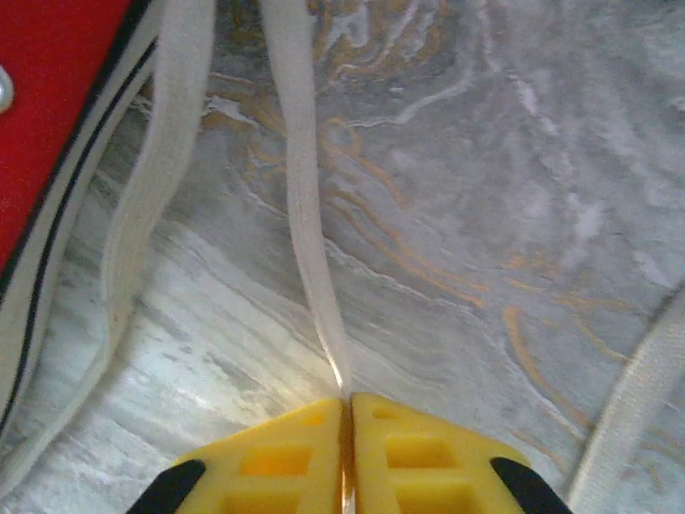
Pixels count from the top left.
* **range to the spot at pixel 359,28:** 9.1 cm
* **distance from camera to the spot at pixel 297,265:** 9.5 cm
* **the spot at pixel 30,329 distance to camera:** 8.7 cm
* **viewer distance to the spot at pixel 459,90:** 9.3 cm
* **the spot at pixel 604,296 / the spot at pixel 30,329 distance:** 12.8 cm
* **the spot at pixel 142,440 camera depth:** 9.7 cm
